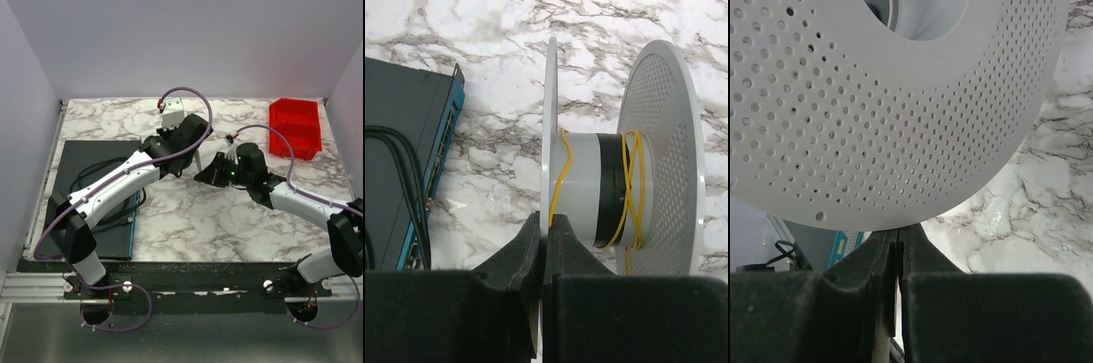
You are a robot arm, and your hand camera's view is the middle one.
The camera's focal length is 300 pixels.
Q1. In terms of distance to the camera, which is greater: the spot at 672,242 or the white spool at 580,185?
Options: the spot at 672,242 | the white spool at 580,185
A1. the white spool at 580,185

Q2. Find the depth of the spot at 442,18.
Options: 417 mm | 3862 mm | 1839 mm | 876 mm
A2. 417 mm

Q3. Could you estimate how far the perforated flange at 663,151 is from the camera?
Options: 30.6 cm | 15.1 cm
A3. 15.1 cm

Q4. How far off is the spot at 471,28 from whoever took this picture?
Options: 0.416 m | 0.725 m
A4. 0.416 m

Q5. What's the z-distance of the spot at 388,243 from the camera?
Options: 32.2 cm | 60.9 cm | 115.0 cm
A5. 32.2 cm

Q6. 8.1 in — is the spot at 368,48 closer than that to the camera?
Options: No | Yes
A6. No

